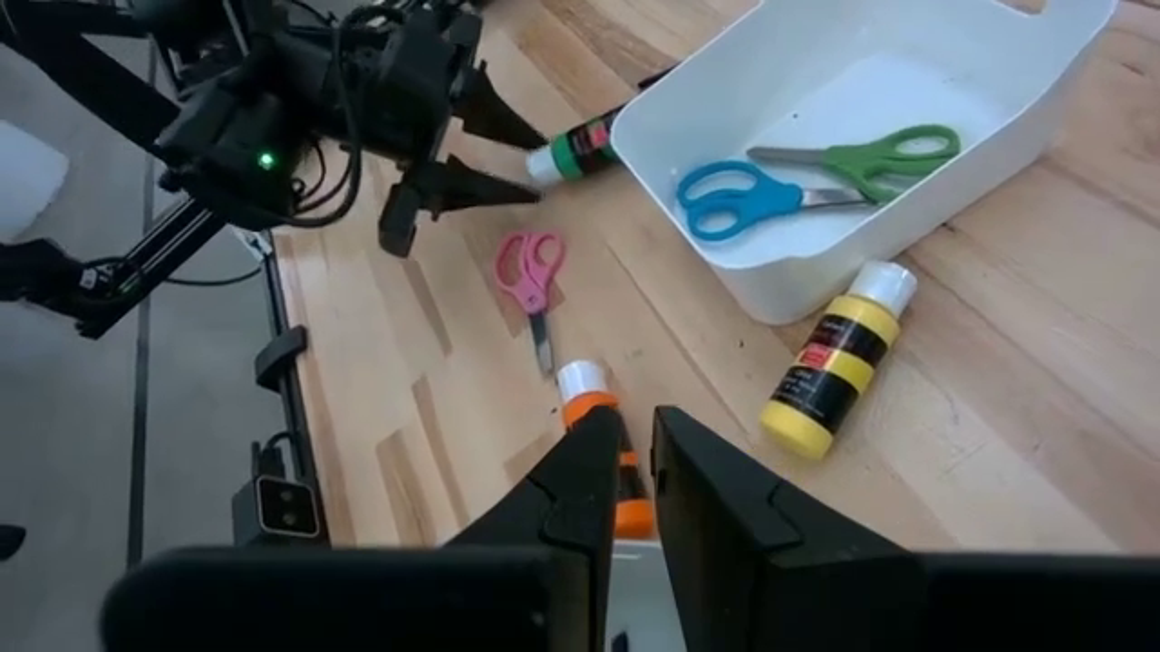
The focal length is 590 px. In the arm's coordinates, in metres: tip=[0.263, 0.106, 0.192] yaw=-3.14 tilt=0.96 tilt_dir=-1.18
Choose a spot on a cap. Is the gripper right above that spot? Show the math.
Cap: pixel (883, 283)
Where the gripper would land: (815, 562)
Error right in the image ≈ 0.056 m
Error up in the image ≈ 0.118 m
Image right, in the arm's axes = (cos(yaw), sin(yaw)) = (cos(-3.14), sin(-3.14)) = (-1.000, -0.002)
Image up, in the arm's axes = (-sin(yaw), cos(yaw)) = (0.002, -1.000)
Move = error right × image right + error up × image up = 0.056 × (-1.000, -0.002) + 0.118 × (0.002, -1.000) = (-0.056, -0.118) m
New position = tip + move = (0.263, 0.106) + (-0.056, -0.118) = (0.207, -0.012) m
Length of the move = √((-0.056)² + (-0.118)²) = 0.131 m
Lined up (within 0.02 m)? 0.131 ≥ 0.02, so no
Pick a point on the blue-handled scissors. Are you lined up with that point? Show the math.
Blue-handled scissors: pixel (747, 207)
Where the gripper would land: (815, 562)
Error right in the image ≈ -0.002 m
Error up in the image ≈ 0.197 m
Image right, in the arm's axes = (cos(yaw), sin(yaw)) = (cos(-3.14), sin(-3.14)) = (-1.000, -0.002)
Image up, in the arm's axes = (-sin(yaw), cos(yaw)) = (0.002, -1.000)
Move = error right × image right + error up × image up = -0.002 × (-1.000, -0.002) + 0.197 × (0.002, -1.000) = (0.002, -0.197) m
New position = tip + move = (0.263, 0.106) + (0.002, -0.197) = (0.265, -0.091) m
Length of the move = √(0.002² + (-0.197)²) = 0.197 m
Lined up (within 0.02 m)? 0.197 ≥ 0.02, so no
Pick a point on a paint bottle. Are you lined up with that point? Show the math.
Paint bottle: pixel (823, 386)
Where the gripper would land: (815, 562)
Error right in the image ≈ 0.021 m
Error up in the image ≈ 0.071 m
Image right, in the arm's axes = (cos(yaw), sin(yaw)) = (cos(-3.14), sin(-3.14)) = (-1.000, -0.002)
Image up, in the arm's axes = (-sin(yaw), cos(yaw)) = (0.002, -1.000)
Move = error right × image right + error up × image up = 0.021 × (-1.000, -0.002) + 0.071 × (0.002, -1.000) = (-0.021, -0.071) m
New position = tip + move = (0.263, 0.106) + (-0.021, -0.071) = (0.242, 0.035) m
Length of the move = √((-0.021)² + (-0.071)²) = 0.074 m
Lined up (within 0.02 m)? 0.074 ≥ 0.02, so no
